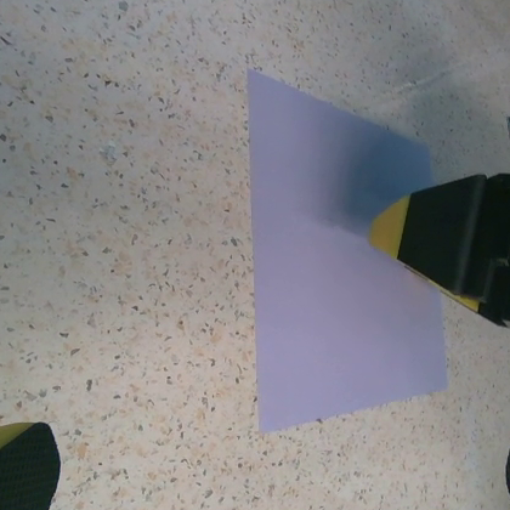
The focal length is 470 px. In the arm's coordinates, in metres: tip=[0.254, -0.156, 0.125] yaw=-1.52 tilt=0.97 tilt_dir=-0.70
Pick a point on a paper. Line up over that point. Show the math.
Paper: at (349, 323)
Spot straight below the gripper: (62, 405)
Gap right in the picture ≈ 0.171 m
Gap up in the picture ≈ 0.041 m
Picture right, in the arm's axes = (cos(yaw), sin(yaw)) = (cos(-1.52), sin(-1.52)) = (0.051, -0.999)
Picture up, in the arm's axes = (-sin(yaw), cos(yaw)) = (0.999, 0.051)
Move = gap right × picture right + gap up × picture up = 0.171 × (0.051, -0.999) + 0.041 × (0.999, 0.051) = (0.050, -0.169) m
Goal = tip + move = (0.254, -0.156) + (0.050, -0.169) = (0.304, -0.325) m
Distance to move = √(0.050² + (-0.169)²) = 0.176 m
Lined up before the move (within 0.02 m)? 0.176 ≥ 0.02, so no
